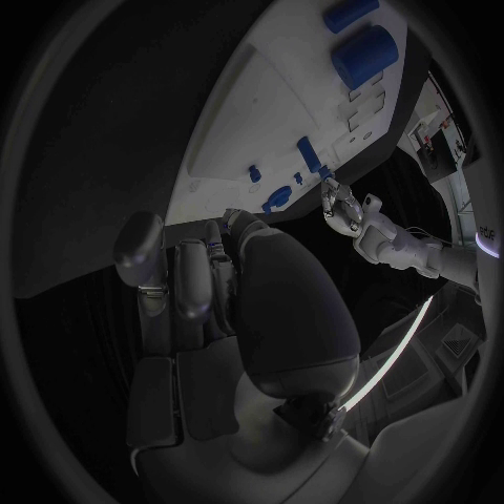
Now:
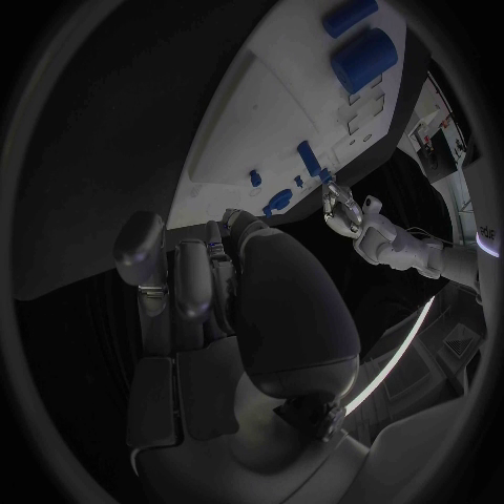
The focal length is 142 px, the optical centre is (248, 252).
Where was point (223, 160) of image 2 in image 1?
[222, 154]
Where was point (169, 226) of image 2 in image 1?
[168, 221]
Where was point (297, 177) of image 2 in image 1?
[297, 174]
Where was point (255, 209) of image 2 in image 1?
[254, 206]
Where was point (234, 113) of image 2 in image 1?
[234, 107]
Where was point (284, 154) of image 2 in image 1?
[283, 150]
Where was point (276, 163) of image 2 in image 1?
[276, 159]
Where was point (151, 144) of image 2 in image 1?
[150, 138]
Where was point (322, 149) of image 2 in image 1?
[322, 146]
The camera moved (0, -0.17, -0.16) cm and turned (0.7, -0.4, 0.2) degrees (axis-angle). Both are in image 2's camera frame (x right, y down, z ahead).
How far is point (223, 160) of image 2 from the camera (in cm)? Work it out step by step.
In image 1: (222, 154)
Lens distortion: too large to triangulate
Depth by eye ≈ 12.5 cm
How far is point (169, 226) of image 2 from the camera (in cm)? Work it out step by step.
In image 1: (168, 221)
Lens distortion: too large to triangulate
Depth by eye ≈ 20.2 cm
